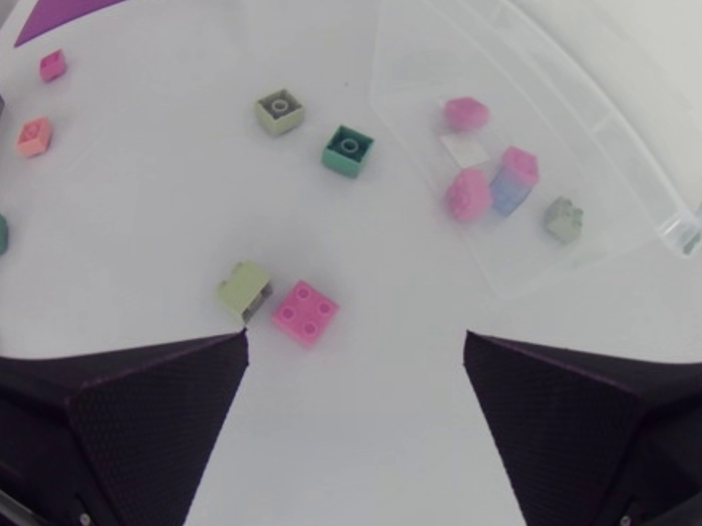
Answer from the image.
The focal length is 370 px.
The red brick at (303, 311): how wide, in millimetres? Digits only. 31
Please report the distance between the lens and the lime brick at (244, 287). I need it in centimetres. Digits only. 20.9
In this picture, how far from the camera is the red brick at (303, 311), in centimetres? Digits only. 22.3
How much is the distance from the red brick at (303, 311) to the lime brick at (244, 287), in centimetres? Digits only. 4.0
